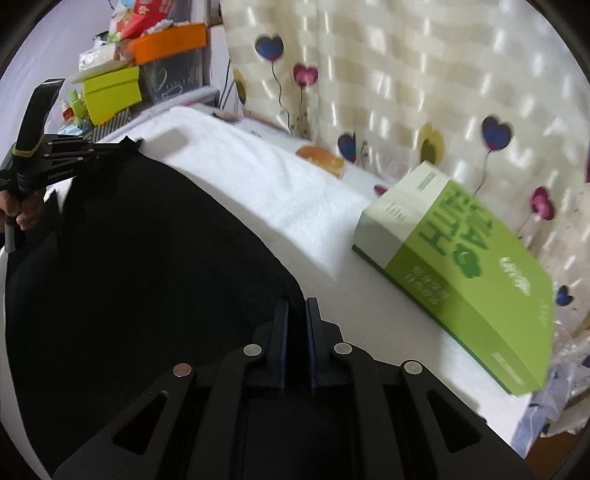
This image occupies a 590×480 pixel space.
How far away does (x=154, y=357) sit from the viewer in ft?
0.369

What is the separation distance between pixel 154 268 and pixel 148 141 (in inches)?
10.77

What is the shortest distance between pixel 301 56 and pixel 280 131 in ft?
0.431

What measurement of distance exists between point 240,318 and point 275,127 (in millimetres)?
301

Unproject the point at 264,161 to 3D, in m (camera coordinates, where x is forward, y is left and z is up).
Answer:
(0.258, 0.035, 0.104)

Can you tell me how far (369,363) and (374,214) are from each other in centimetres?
11.4

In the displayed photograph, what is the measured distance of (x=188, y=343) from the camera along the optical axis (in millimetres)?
122

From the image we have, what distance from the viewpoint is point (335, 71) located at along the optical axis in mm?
210

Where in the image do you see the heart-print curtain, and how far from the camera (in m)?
(424, 92), 0.207 m

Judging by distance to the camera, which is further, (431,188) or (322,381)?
(431,188)

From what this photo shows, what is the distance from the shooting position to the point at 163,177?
0.716 feet

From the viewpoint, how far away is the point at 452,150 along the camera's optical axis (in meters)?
0.217

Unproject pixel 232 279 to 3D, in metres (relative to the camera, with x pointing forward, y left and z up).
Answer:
(0.149, 0.041, -0.021)

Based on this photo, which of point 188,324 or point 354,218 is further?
point 354,218

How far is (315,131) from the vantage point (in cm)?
32.5

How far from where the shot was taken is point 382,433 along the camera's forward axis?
0.128ft

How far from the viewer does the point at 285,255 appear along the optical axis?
18.5cm
